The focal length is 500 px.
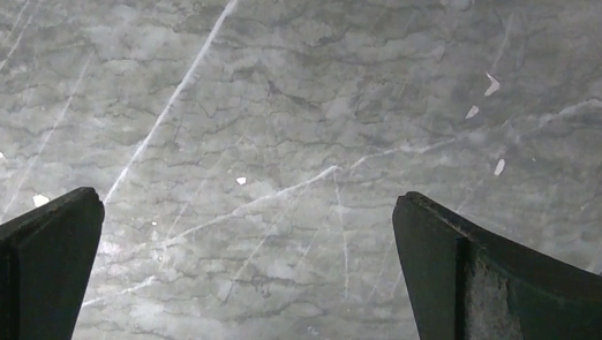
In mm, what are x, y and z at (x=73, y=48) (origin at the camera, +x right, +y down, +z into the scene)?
(-106, -56, 223)

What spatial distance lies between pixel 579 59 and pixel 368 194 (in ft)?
0.402

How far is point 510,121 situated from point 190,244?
169 mm

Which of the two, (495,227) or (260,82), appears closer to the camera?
(260,82)

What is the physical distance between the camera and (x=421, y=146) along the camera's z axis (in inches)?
9.88

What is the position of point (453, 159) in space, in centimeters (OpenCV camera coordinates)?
(7.5, -0.5, 25.4)

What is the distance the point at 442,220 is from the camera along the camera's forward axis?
0.114 m

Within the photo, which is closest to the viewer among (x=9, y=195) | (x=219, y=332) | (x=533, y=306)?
(x=533, y=306)

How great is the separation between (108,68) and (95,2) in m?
0.030

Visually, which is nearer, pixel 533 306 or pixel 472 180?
pixel 533 306

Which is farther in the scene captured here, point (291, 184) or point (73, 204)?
point (291, 184)

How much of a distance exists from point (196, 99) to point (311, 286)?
11.0cm

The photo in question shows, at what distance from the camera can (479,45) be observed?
0.244 m

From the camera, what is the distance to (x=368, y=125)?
246 millimetres

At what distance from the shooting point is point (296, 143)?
244mm

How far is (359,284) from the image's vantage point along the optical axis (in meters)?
0.262

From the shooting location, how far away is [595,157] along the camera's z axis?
0.262m

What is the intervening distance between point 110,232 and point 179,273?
0.040 metres

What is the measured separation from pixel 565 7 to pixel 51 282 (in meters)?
0.250

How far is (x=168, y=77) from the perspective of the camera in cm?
23.0

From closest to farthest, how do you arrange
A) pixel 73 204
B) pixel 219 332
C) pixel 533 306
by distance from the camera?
pixel 533 306 < pixel 73 204 < pixel 219 332

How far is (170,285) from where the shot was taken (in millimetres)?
251

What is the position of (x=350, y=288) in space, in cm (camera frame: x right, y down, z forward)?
(2.4, 6.0, 26.2)
